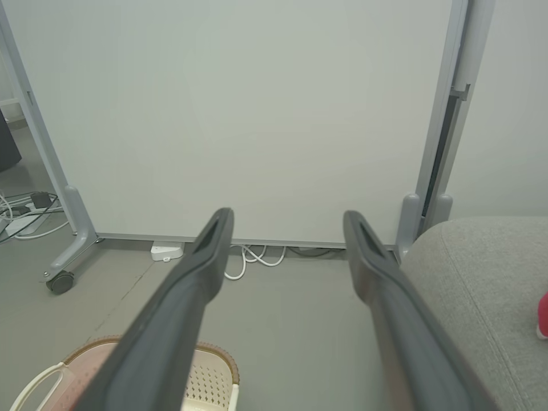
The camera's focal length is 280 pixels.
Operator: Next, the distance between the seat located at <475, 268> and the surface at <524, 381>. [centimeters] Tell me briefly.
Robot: About 13.2 cm, straight-line.
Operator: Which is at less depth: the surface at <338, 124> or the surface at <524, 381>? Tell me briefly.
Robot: It's the surface at <524, 381>.
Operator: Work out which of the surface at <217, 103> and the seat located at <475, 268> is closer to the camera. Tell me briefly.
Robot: It's the seat located at <475, 268>.
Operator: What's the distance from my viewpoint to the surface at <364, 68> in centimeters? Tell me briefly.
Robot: 55.9 cm or so.
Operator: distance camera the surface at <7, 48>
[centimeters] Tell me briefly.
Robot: Approximately 65.4 cm.
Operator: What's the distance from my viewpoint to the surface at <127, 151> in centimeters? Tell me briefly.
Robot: It's roughly 74.2 cm from the lens.
